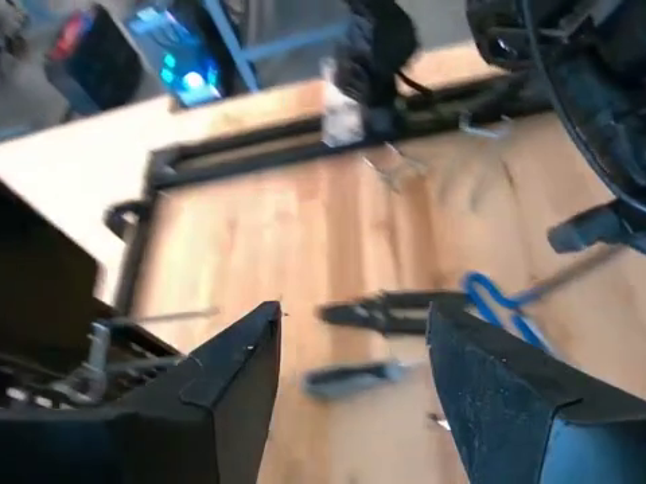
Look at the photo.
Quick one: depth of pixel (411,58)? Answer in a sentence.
Pixel (411,58) is at a depth of 51.4 cm.

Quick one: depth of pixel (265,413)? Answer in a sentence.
Pixel (265,413) is at a depth of 8.6 cm.

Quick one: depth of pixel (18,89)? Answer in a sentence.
Pixel (18,89) is at a depth of 276.8 cm.

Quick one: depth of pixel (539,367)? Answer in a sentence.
Pixel (539,367) is at a depth of 7.1 cm.

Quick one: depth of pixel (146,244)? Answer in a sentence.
Pixel (146,244) is at a depth of 63.4 cm.

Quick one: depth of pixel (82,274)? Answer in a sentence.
Pixel (82,274) is at a depth of 27.7 cm.

